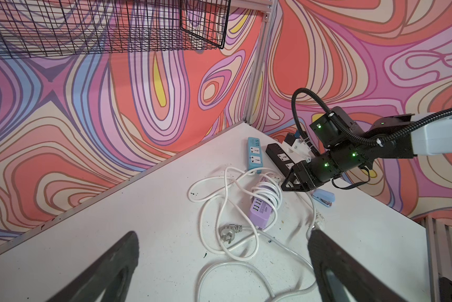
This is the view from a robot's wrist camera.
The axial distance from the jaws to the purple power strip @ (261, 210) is 26 cm.
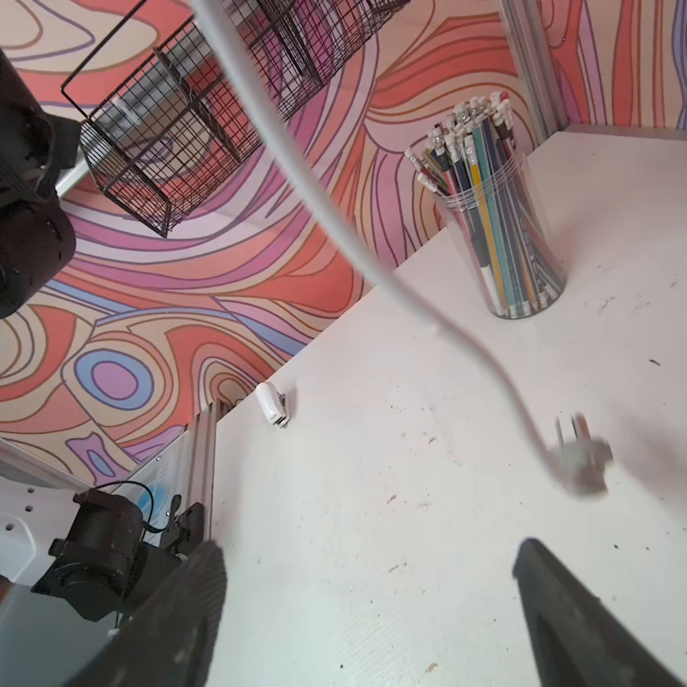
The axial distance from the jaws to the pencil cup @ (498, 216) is 29 cm.
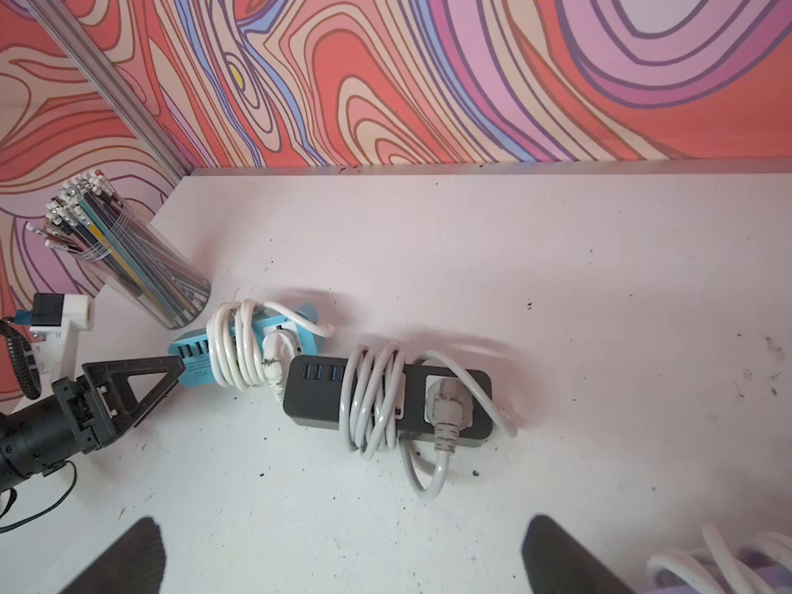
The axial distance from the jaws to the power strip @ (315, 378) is 20 cm.
